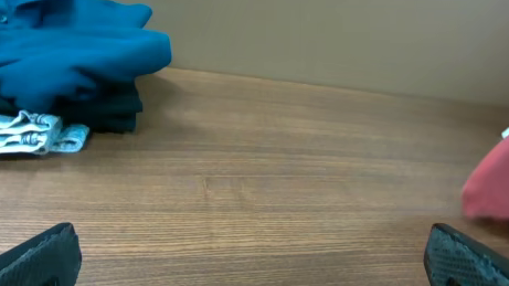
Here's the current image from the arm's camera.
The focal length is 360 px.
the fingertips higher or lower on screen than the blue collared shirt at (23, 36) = lower
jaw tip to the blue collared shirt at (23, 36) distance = 374 mm
